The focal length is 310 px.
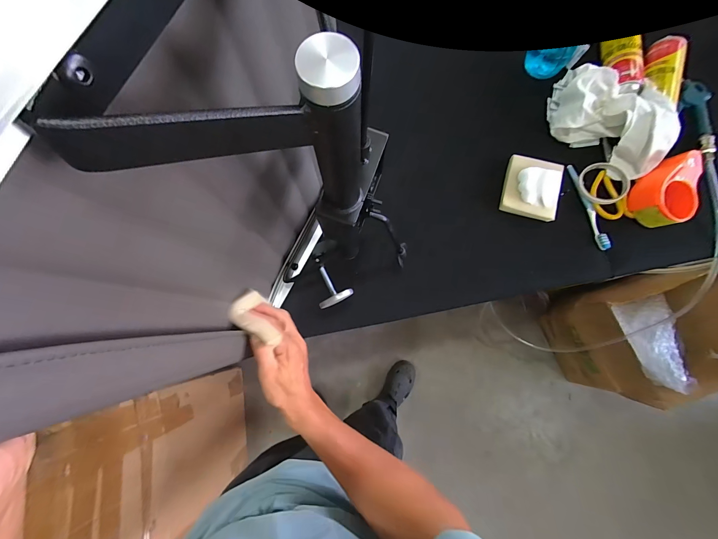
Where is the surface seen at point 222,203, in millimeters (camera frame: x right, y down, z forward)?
(-134, -65, 304)

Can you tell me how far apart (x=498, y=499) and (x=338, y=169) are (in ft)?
4.555

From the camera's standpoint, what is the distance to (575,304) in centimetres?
107.3

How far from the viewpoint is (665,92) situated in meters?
0.590

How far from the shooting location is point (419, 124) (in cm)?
81.7

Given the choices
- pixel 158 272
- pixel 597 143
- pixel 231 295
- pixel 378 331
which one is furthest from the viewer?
pixel 378 331

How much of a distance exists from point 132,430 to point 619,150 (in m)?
1.172

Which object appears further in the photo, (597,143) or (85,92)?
(597,143)

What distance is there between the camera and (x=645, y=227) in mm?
586

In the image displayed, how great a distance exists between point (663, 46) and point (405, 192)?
0.583 meters

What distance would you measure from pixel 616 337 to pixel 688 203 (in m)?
0.524

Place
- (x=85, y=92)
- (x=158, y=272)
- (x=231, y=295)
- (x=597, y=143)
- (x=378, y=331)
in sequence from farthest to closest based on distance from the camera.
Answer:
(x=378, y=331) > (x=597, y=143) > (x=231, y=295) > (x=158, y=272) > (x=85, y=92)

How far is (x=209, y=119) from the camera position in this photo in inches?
5.73

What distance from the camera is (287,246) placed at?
21.52 inches

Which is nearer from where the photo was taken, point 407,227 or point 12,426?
point 12,426

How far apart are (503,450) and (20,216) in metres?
1.539

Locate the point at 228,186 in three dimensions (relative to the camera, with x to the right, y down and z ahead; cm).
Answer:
(-12.7, -8.1, 30.1)

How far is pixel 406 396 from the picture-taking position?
1.249 m

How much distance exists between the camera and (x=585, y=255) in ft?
2.009

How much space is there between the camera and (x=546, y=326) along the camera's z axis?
1218mm

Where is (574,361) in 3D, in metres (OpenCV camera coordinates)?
(0.808, 0.346, 1.163)

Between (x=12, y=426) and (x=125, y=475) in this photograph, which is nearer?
(x=12, y=426)

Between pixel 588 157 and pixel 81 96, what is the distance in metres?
0.786
